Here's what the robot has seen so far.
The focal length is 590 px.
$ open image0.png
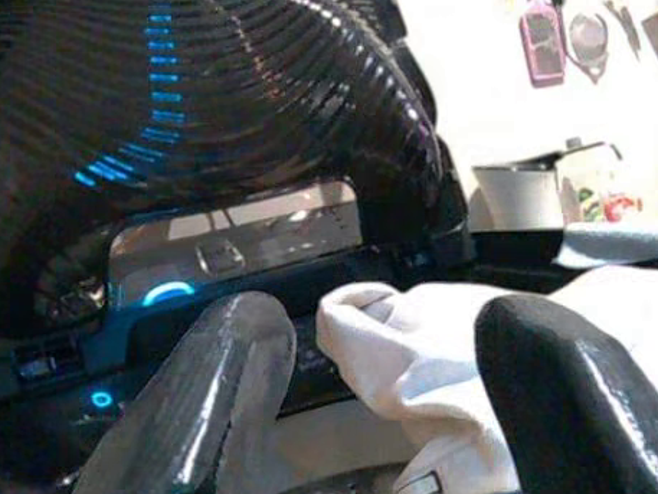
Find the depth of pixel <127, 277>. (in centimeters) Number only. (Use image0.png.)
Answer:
58.1
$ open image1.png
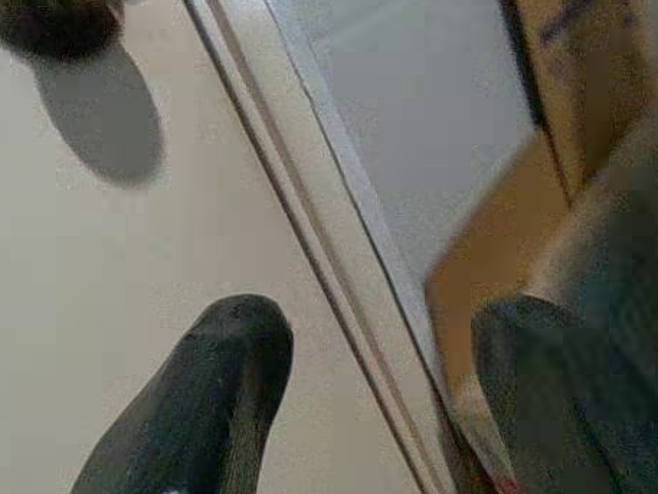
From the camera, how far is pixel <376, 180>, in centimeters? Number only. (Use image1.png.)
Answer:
41.6
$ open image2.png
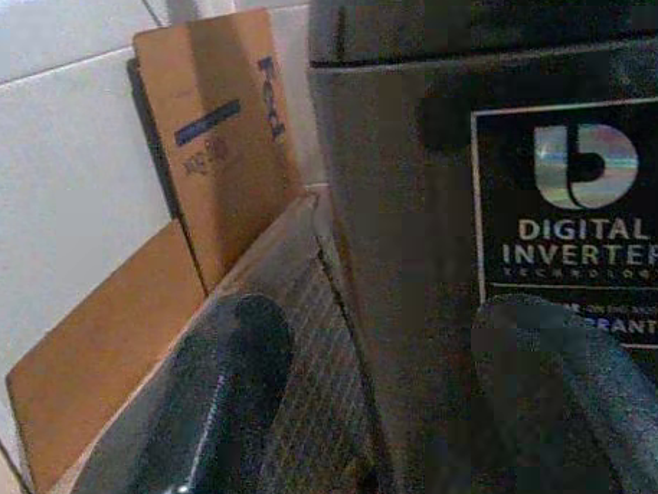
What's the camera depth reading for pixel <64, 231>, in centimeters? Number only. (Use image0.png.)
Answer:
50.0
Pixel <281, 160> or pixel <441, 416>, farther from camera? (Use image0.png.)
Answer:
pixel <281, 160>
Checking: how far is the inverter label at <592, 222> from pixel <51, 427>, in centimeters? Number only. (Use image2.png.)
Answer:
43.7
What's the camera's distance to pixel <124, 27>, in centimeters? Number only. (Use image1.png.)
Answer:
29.7
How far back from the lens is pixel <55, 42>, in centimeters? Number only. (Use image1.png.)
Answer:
27.0
